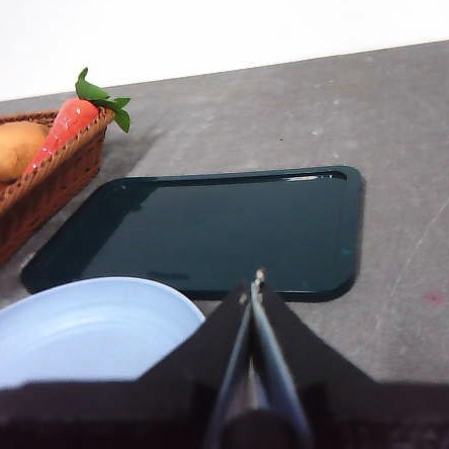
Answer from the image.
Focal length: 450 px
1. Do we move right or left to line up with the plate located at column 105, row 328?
Left.
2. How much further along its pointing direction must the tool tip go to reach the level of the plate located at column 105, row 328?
14.4 cm.
